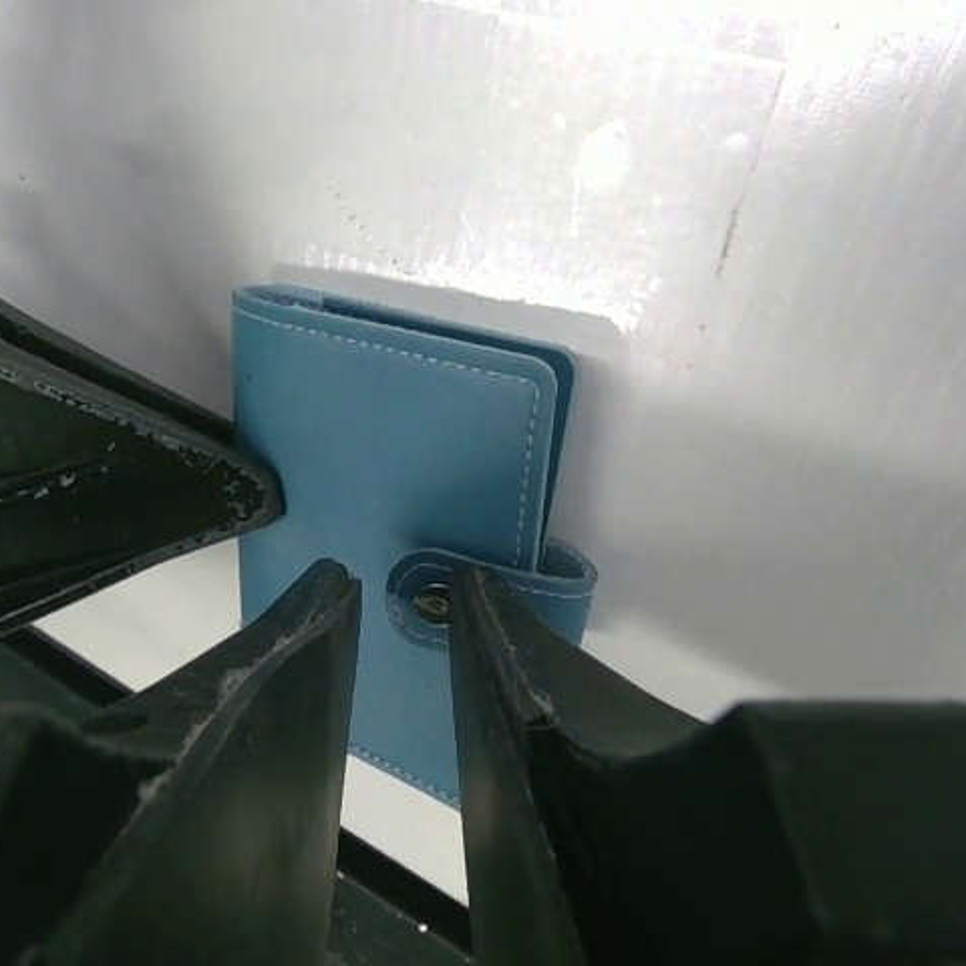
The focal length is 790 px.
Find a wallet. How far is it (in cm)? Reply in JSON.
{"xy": [409, 431], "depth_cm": 15.5}
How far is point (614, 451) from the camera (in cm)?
15.2
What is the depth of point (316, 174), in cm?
16.3
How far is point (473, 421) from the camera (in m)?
0.146
